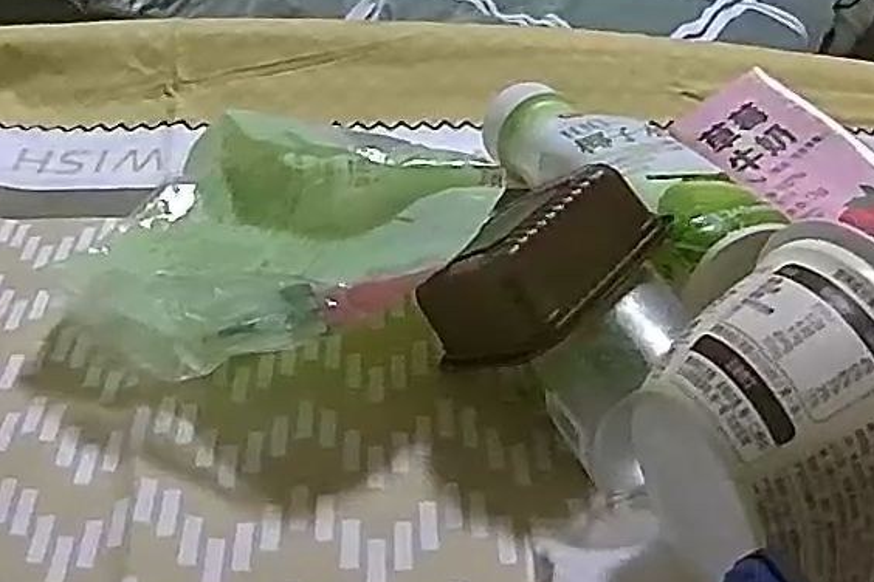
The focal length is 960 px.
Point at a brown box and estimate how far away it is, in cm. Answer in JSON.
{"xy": [541, 270], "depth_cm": 25.5}
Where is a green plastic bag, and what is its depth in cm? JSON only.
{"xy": [259, 245], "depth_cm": 33.9}
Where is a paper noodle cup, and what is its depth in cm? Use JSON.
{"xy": [834, 414], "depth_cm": 16.3}
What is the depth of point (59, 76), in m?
0.45
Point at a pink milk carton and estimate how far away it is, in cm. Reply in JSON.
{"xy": [774, 161], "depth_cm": 30.4}
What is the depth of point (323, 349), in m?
0.31
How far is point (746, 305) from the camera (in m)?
0.19
